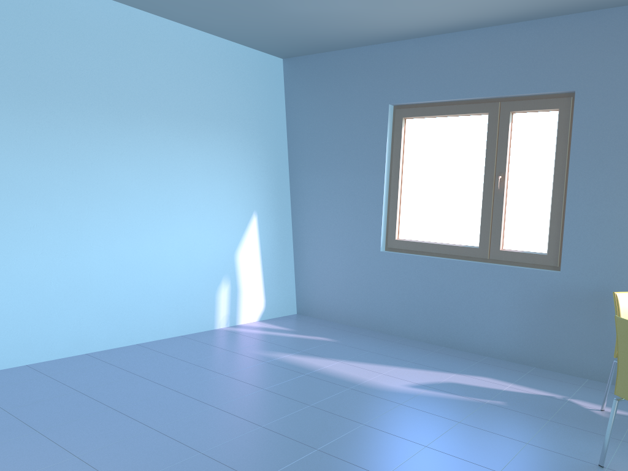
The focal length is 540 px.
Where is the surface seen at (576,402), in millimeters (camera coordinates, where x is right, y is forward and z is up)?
(1591, 3292, -1008)

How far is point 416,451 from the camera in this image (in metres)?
2.54

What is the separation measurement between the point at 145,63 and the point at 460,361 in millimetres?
3252

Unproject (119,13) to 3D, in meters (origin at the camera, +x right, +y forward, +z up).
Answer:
(-1.42, 3.97, 1.62)

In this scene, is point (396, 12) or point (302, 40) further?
point (302, 40)

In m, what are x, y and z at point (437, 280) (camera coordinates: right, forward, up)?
(1.00, 4.42, -0.37)

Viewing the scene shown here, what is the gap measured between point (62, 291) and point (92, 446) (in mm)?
1463

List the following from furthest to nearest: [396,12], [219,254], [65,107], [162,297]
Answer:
[219,254] → [162,297] → [396,12] → [65,107]

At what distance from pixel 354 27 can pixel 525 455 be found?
128 inches

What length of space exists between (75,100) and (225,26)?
1.40 metres

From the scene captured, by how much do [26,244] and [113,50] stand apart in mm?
1517

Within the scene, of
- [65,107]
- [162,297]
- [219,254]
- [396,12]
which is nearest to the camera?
[65,107]

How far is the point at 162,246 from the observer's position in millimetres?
4156

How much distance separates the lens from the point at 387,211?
478cm

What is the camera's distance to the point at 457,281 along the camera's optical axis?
431 centimetres

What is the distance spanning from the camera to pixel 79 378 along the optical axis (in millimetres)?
3267

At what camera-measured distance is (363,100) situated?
15.8ft

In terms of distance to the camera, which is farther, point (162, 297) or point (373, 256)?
point (373, 256)

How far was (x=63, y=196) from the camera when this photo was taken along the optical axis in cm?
357

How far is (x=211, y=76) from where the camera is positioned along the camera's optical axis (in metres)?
4.64

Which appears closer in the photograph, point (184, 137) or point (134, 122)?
point (134, 122)

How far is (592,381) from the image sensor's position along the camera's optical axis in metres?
3.71

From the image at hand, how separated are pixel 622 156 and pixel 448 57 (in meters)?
1.51
